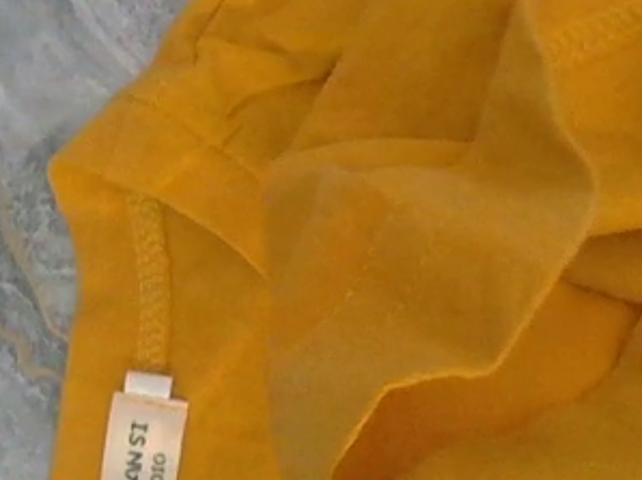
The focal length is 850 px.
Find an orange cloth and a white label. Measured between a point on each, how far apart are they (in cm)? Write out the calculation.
Orange cloth: pixel (395, 119), depth: about 17.6 cm
White label: pixel (147, 420), depth: about 18.7 cm
Difference in the image plane: about 8.4 cm
Depth difference = 18.7 - 17.6 = 1.1 cm
Straight-line distance = sqrt(difference in the image plane^2 + depth difference^2) = sqrt(8.4^2 + 1.1^2) = 8.5 cm
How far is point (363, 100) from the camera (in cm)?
17.7
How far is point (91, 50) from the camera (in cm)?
19.7
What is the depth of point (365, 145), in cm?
16.9
